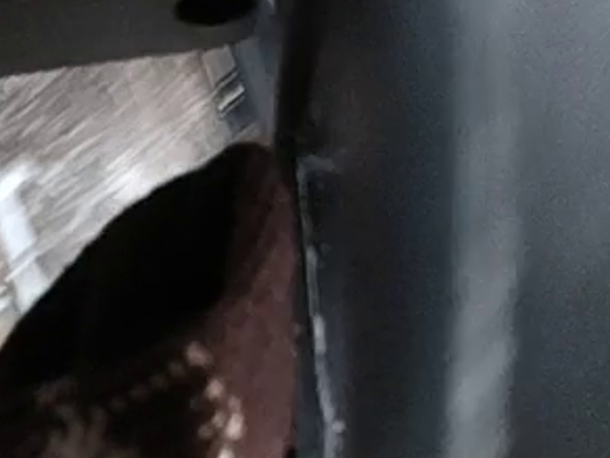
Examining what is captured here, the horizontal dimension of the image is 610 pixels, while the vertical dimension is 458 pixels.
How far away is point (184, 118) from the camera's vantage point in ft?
1.031

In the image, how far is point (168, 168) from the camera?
0.301 meters

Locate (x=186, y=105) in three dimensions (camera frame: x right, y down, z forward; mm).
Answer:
(-52, -56, 317)

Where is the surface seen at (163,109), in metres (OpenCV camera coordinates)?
(-0.062, -0.053, 0.312)

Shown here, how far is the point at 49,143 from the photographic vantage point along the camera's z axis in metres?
0.283

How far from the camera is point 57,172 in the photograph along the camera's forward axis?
28.0 cm

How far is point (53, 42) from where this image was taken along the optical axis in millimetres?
69

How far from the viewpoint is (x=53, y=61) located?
7.3 cm

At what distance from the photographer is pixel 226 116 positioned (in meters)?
0.323

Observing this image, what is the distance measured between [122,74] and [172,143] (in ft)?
0.132

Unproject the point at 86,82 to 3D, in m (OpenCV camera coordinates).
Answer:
(-0.094, -0.065, 0.301)

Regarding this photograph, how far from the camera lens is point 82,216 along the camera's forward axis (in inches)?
10.90

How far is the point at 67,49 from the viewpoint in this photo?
0.071 meters

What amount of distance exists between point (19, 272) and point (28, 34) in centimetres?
21.2
